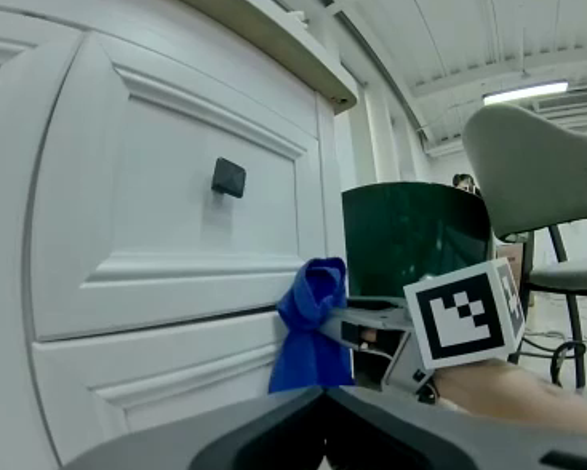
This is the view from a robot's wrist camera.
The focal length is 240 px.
Depth of the point at (407, 67) from the viewer, in millimeters?
2652
What distance is the cloth at (311, 333) from the camera at, in millimeters?
236
Out of the point at (373, 67) and the point at (279, 250), which one is the farther away?
point at (373, 67)
From the camera's point of view, is the point at (170, 416) more than 86 mm away? Write 1 for yes and 0 for no.
1
depth of the point at (314, 144)
Answer in millimeters.
346
Distance of the point at (407, 240) from the lens, in millimeters?
621
depth of the point at (277, 210)
Answer in millimeters.
278
